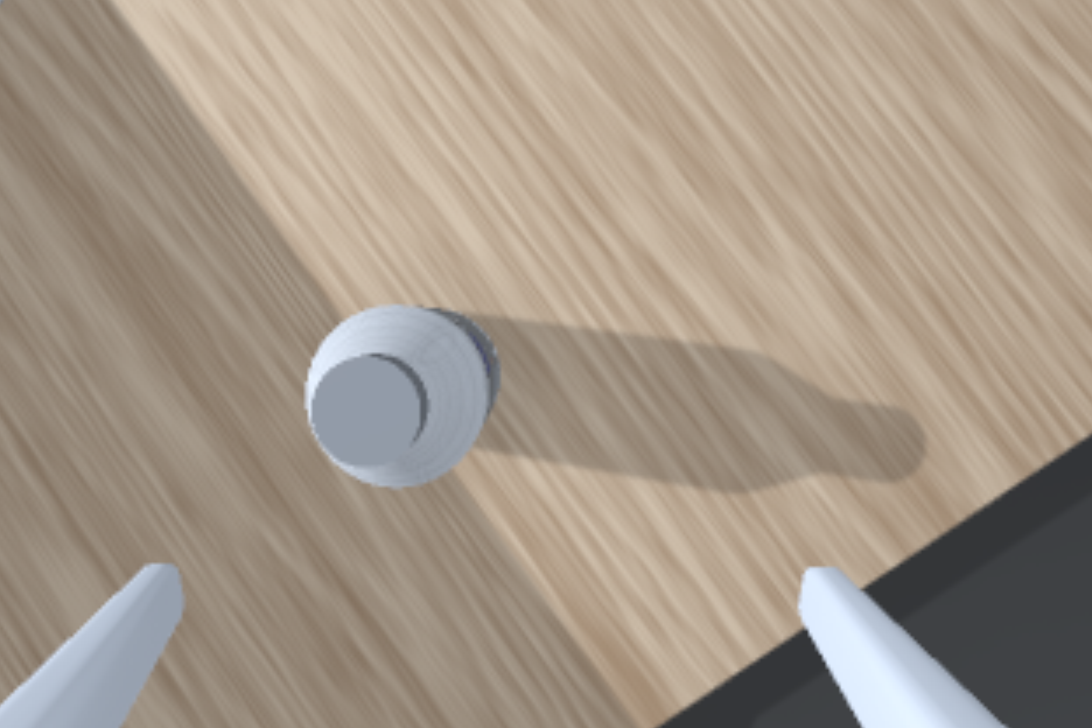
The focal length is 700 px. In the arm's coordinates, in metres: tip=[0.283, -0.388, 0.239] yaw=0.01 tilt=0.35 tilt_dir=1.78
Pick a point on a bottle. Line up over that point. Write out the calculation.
Bottle: pixel (390, 400)
Going straight down, the gripper lands at: (522, 410)
Error right in the image ≈ -0.032 m
Error up in the image ≈ 0.018 m
Image right, in the arm's axes = (cos(yaw), sin(yaw)) = (cos(0.01), sin(0.01)) = (1.000, 0.010)
Image up, in the arm's axes = (-sin(yaw), cos(yaw)) = (-0.010, 1.000)
Move = error right * image right + error up * image up = -0.032 * (1.000, 0.010) + 0.018 * (-0.010, 1.000) = (-0.032, 0.018) m
New position = tip + move = (0.283, -0.388) + (-0.032, 0.018) = (0.251, -0.370) m
Distance to move = sqrt((-0.032)^2 + 0.018^2) = 0.037 m
Lined up before the move (within 0.02 m)? 0.037 >= 0.02, so no
